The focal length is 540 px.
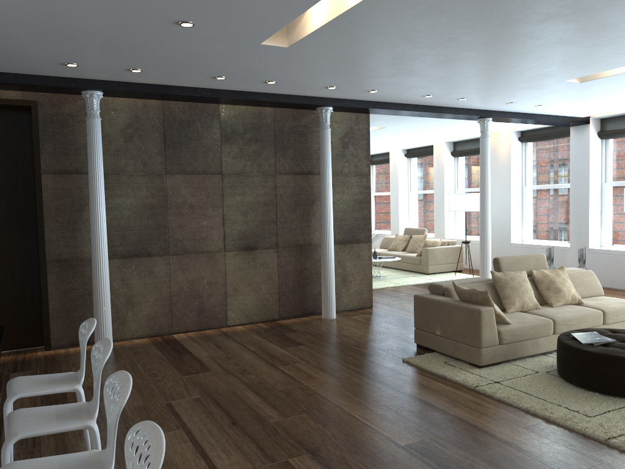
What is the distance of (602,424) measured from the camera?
378 centimetres

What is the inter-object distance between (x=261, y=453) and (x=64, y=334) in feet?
12.2

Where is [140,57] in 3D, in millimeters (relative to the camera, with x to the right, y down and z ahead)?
(-1594, -1645, 5022)

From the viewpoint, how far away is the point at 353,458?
11.2 ft

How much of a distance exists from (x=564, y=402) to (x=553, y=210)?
7.37 metres

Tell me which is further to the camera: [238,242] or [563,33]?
[238,242]

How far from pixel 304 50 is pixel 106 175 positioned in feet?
9.57

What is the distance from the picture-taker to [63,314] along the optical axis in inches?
244

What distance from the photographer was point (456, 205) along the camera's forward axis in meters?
11.0

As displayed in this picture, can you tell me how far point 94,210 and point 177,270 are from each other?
1283 millimetres

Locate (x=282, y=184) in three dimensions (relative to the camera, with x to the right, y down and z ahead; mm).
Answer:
(-405, -688, 7398)

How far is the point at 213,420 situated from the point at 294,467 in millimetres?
982

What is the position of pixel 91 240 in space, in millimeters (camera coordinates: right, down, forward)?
(-2477, 65, 6076)

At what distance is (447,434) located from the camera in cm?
372

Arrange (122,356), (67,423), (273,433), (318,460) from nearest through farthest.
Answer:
(67,423) < (318,460) < (273,433) < (122,356)

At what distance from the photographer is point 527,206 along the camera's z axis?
37.2ft

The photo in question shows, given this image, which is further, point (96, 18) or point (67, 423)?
point (96, 18)

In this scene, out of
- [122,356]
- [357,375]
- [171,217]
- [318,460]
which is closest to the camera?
[318,460]

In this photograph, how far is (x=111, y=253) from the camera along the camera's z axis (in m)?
6.41

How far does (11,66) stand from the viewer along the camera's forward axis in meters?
5.26

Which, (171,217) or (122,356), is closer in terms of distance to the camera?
(122,356)

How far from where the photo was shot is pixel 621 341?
15.5ft

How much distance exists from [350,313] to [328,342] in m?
1.65
